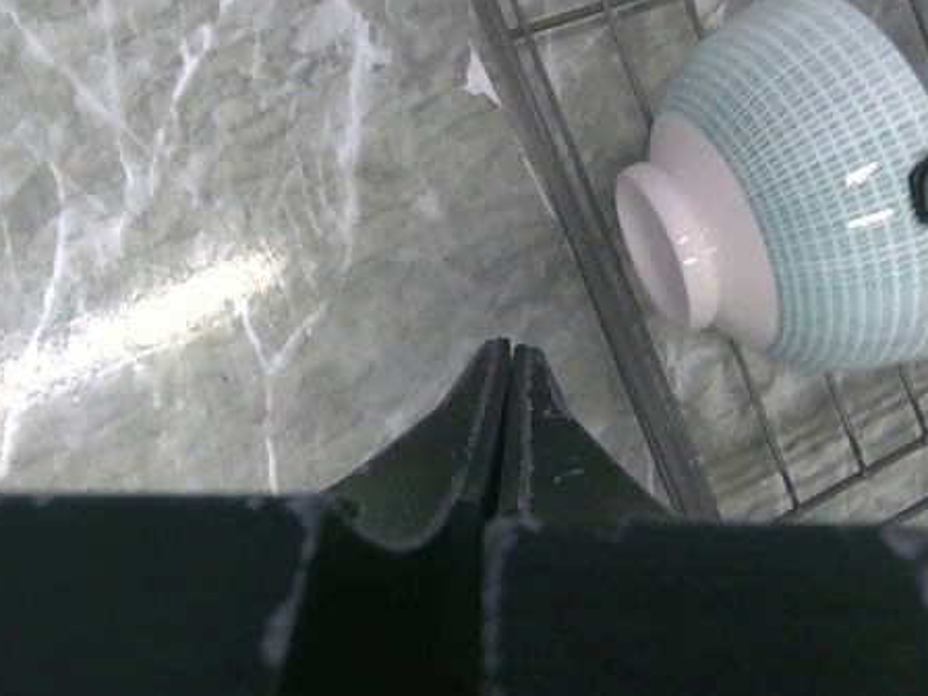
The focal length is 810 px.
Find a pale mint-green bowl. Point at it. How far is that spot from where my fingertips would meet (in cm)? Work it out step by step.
Where the fingertips would meet: pixel (515, 362), depth ≈ 14.9 cm
Pale mint-green bowl: pixel (806, 100), depth ≈ 18.8 cm
Ahead = object depth − fingertip depth = 18.8 − 14.9 = 3.9 cm
Right of the fingertips ≈ 6.6 cm
Down from the fingertips ≈ -5.6 cm
Distance = √(ahead² + right² + down²) = √(3.9² + 6.6² + (-5.6)²) = 9.5 cm
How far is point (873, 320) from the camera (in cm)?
19.5
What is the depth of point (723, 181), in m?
0.200
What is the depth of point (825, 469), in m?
0.320
